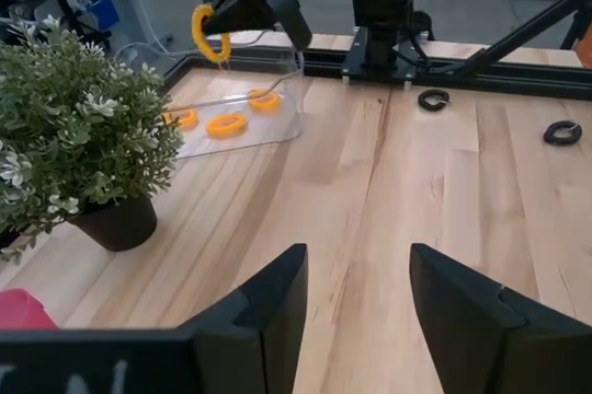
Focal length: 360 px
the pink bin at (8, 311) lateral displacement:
left by 27.9 cm
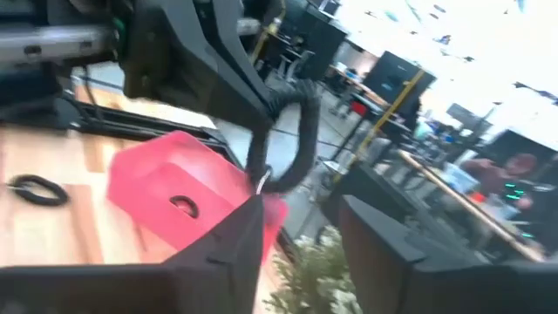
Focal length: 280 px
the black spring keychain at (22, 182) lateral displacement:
left by 32.5 cm
